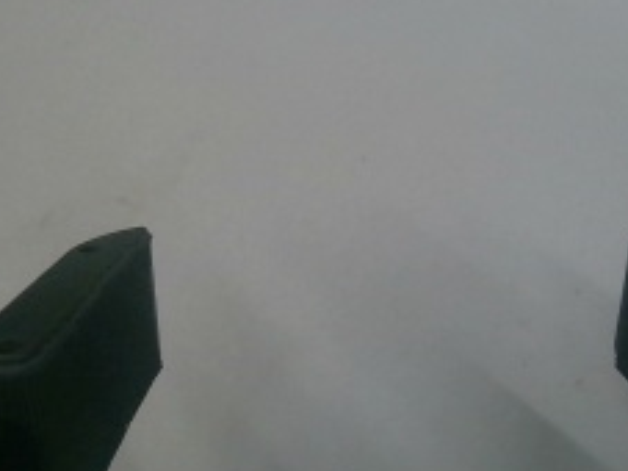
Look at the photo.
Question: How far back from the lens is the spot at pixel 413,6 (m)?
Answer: 0.217 m or so.

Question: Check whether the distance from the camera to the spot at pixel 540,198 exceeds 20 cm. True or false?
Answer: False

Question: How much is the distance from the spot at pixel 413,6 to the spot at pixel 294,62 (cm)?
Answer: About 5.1 cm.

